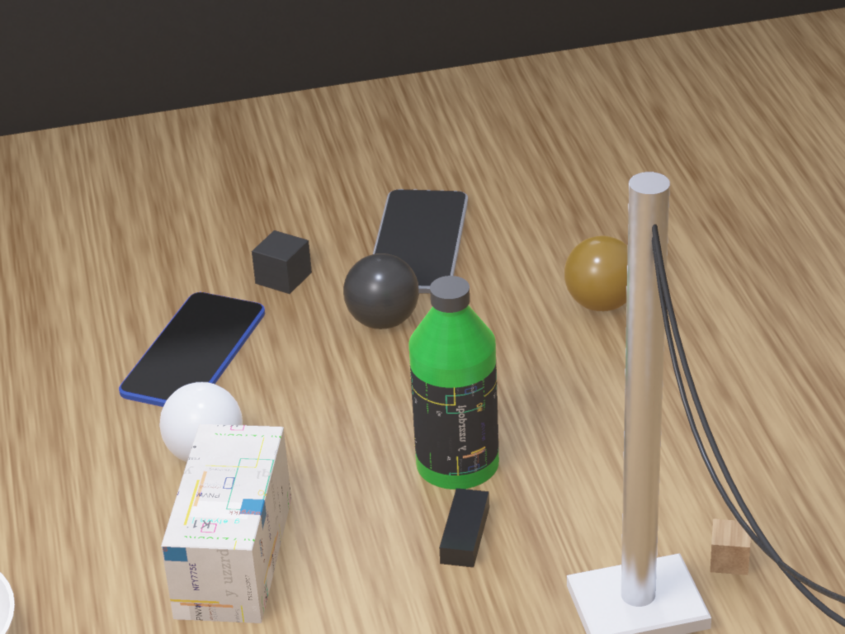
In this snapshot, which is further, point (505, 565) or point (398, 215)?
point (398, 215)

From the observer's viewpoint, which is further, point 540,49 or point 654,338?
point 540,49

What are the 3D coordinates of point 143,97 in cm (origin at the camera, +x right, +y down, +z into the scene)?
(-28.9, -22.7, 207.0)

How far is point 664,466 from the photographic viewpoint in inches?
62.97

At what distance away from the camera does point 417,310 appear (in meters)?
1.783

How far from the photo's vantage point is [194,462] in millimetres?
1512

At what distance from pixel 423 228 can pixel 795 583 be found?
2.745 feet

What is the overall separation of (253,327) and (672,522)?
17.10 inches

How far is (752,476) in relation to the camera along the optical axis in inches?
62.37

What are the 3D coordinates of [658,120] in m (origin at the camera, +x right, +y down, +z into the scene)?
(0.240, -0.200, 2.026)

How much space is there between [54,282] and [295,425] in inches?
12.65

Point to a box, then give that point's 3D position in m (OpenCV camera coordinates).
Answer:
(228,523), at (-0.142, 0.151, 1.455)

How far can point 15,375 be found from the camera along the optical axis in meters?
1.733

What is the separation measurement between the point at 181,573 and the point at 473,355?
274mm

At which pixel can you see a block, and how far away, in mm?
[281, 262], 1792 mm

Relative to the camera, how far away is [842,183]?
191.7 centimetres

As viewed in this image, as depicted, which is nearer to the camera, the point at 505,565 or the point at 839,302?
the point at 505,565

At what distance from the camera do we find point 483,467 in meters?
1.583

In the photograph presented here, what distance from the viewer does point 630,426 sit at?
1357 millimetres
